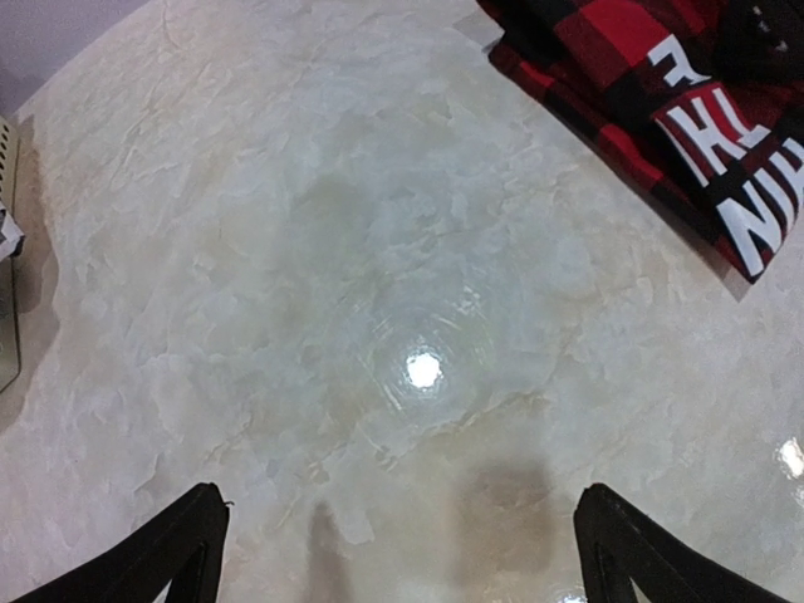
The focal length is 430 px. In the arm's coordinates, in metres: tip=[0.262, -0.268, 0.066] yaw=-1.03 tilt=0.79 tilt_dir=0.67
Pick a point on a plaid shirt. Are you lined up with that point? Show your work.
Plaid shirt: at (623, 68)
Spot straight below the gripper: (421, 488)
Gap right in the picture ≈ 0.101 m
Gap up in the picture ≈ 0.172 m
Picture right, in the arm's axes = (cos(yaw), sin(yaw)) = (cos(-1.03), sin(-1.03)) = (0.515, -0.857)
Picture up, in the arm's axes = (-sin(yaw), cos(yaw)) = (0.857, 0.515)
Move = gap right * picture right + gap up * picture up = 0.101 * (0.515, -0.857) + 0.172 * (0.857, 0.515) = (0.199, 0.002) m
New position = tip + move = (0.262, -0.268) + (0.199, 0.002) = (0.461, -0.266) m
Distance to move = sqrt(0.199^2 + 0.002^2) = 0.199 m
Lined up (within 0.02 m)? 0.199 >= 0.02, so no
